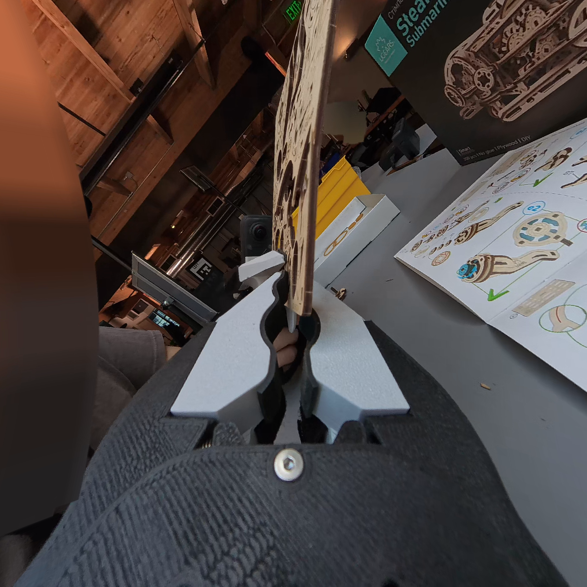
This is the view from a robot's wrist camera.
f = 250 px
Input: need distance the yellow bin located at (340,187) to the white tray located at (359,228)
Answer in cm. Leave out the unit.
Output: 22.4
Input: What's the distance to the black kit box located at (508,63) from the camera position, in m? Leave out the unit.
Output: 0.179
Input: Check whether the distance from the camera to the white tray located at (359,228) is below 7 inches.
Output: No.
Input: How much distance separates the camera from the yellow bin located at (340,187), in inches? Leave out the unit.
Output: 21.3
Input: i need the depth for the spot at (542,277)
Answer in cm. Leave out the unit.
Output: 13.0
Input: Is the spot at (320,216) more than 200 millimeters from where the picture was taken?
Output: Yes.
